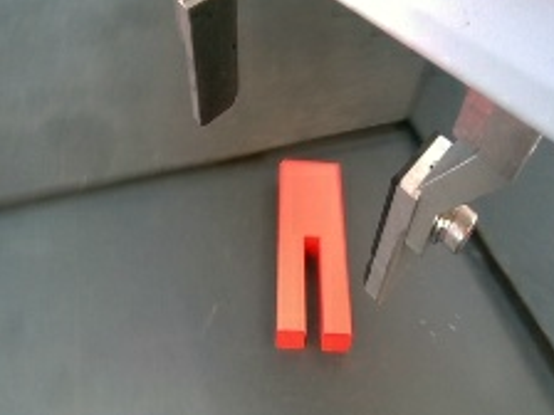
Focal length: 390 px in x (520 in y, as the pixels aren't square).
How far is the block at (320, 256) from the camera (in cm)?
22.7
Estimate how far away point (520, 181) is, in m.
0.238
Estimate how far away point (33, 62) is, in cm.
24.3
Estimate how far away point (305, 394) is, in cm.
20.3
